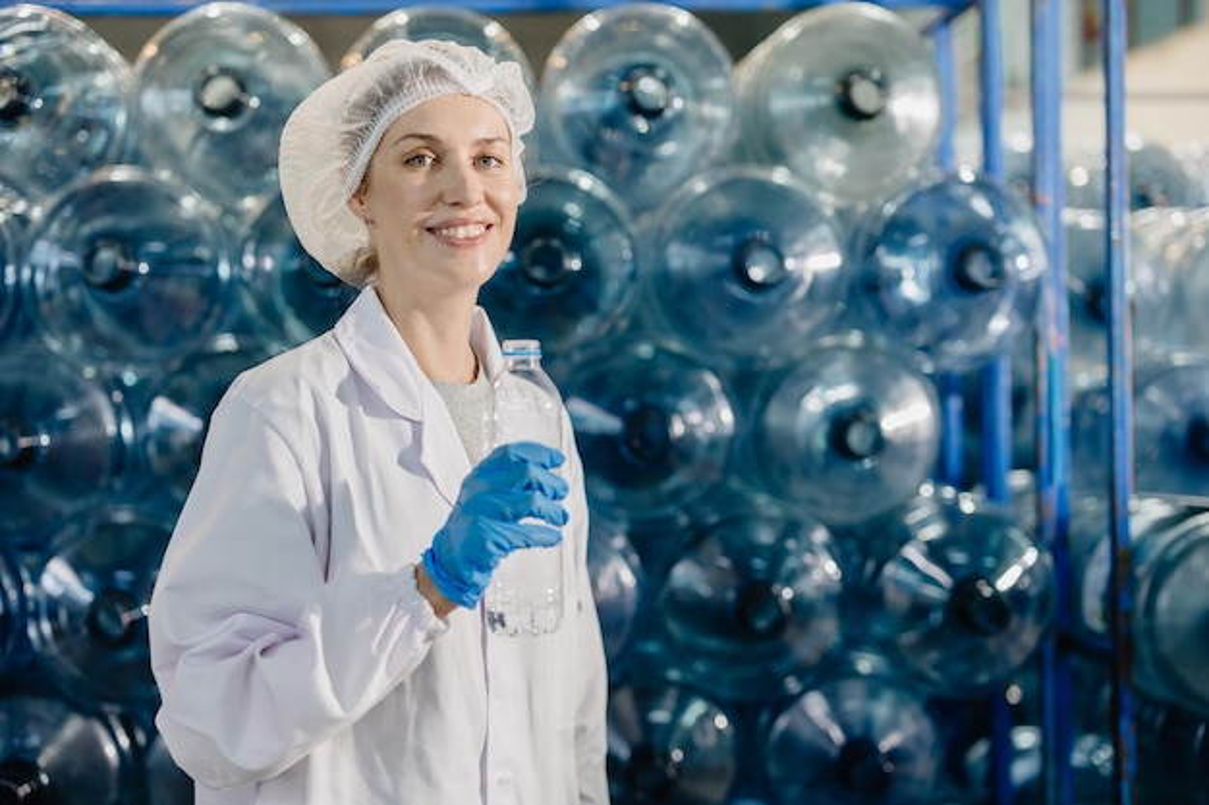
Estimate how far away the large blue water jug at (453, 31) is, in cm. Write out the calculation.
Endpoints: (342, 57), (534, 75)
Physical size ≈ 38.6 cm
Size in pixels = sqrt((534 - 342)^2 + (75 - 57)^2) = 193 px
Focal length ≈ 1320 px
Distance from the camera = focal length * physical size / size in pixels = 1320 * 38.6 / 193 = 264.0 cm
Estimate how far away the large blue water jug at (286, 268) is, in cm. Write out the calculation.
Endpoints: (249, 225), (333, 326)
Physical size ≈ 25.0 cm
Size in pixels = sqrt((333 - 249)^2 + (326 - 225)^2) = 131 px
Distance from the camera = focal length * physical size / size in pixels = 1320 * 25.0 / 131 = 251.9 cm
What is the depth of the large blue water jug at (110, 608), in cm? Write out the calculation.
Endpoints: (114, 508), (98, 702)
Physical size ≈ 36.6 cm
Size in pixels = sqrt((114 - 98)^2 + (702 - 508)^2) = 195 px
Distance from the camera = focal length * physical size / size in pixels = 1320 * 36.6 / 195 = 247.8 cm
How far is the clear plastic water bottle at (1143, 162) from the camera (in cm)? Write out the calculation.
Endpoints: (1064, 170), (1208, 170)
Physical size ≈ 39.4 cm
Size in pixels = 1208 - 1064 = 144 px
Distance from the camera = focal length * physical size / size in pixels = 1320 * 39.4 / 144 = 361.2 cm
